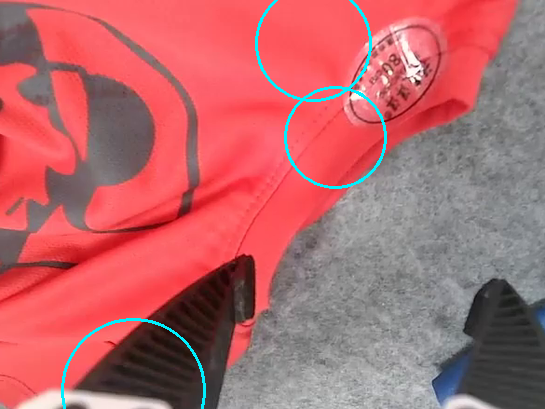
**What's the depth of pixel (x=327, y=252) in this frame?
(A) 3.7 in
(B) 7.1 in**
B

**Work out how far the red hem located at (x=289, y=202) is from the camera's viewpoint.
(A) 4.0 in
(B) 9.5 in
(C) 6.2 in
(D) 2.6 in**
C

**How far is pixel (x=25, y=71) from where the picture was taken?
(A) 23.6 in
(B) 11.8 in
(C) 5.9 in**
C

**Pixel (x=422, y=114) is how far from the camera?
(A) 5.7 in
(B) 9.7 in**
A

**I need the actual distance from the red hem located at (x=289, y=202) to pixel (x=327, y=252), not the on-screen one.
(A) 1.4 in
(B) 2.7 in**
A

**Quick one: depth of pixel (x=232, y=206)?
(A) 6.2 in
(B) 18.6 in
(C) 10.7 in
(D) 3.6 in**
A

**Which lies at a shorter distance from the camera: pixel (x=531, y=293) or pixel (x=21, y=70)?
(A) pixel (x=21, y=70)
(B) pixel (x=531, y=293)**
A

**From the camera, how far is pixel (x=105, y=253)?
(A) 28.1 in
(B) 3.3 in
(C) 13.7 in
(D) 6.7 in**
D

